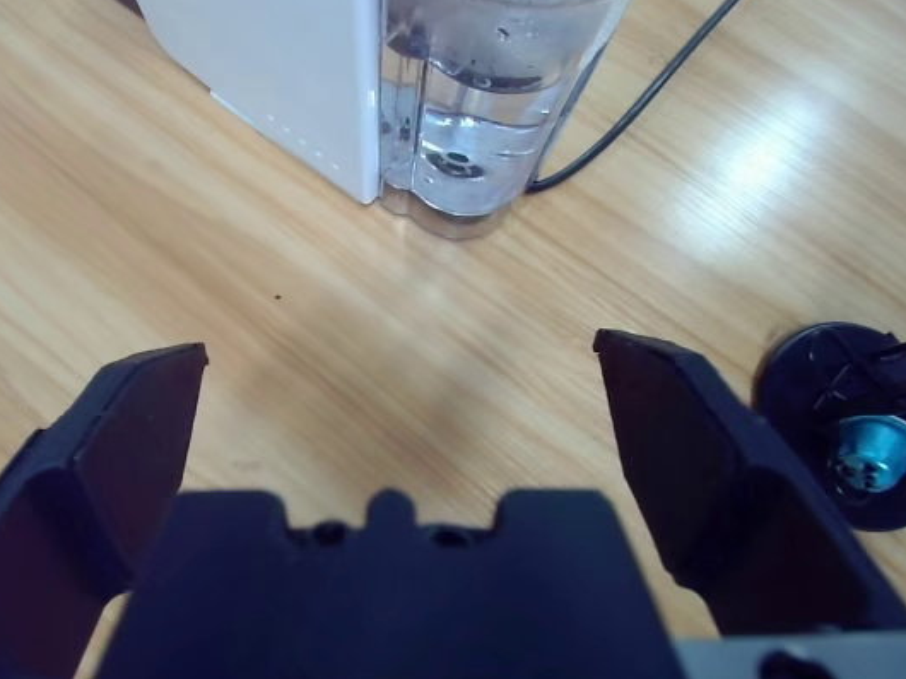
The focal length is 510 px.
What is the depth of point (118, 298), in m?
0.275
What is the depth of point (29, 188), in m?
0.292
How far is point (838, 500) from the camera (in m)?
0.248
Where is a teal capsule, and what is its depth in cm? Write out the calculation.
Position in the image: (865, 452)
Opposite edges: (875, 416), (875, 493)
Span in the image = 493 - 416 = 77 px
Physical span ≈ 3.5 cm
Depth = focal length * physical span / span in the image = 510 * 3.5 / 77 = 23.2 cm
